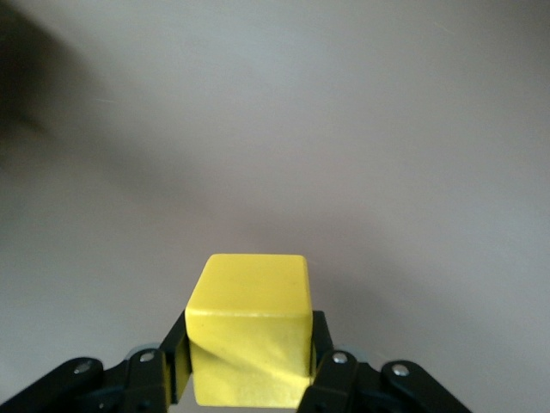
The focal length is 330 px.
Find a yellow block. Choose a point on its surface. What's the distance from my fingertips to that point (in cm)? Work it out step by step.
Where the fingertips would meet: at (255, 329), depth ~ 16.4 cm
Yellow block: at (249, 318), depth ~ 13.2 cm
Ahead = object depth - fingertip depth = 13.2 - 16.4 = -3.2 cm
Right of the fingertips ~ 0.0 cm
Down from the fingertips ~ -1.6 cm
Distance = sqrt(ahead**2 + right**2 + down**2) = sqrt((-3.2)**2 + 0.0**2 + (-1.6)**2) = 3.6 cm
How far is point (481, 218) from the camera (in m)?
0.32
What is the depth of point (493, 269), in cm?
32.6
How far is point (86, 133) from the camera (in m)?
0.36
